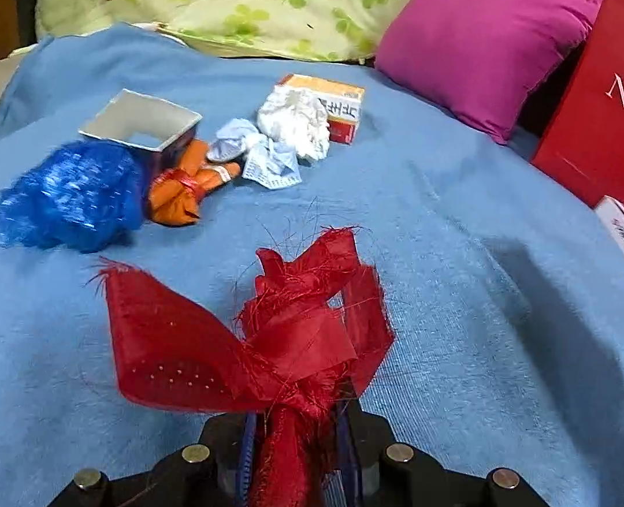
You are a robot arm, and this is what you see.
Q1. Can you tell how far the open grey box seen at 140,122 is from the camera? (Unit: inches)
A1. 7.5

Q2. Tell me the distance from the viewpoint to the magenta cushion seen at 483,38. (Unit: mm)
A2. 422

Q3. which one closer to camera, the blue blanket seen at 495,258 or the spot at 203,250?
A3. spot at 203,250

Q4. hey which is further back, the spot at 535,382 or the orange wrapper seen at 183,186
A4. orange wrapper seen at 183,186

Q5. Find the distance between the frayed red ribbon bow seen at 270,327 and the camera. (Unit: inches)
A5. 4.4

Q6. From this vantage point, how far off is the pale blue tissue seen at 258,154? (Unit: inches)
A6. 9.6

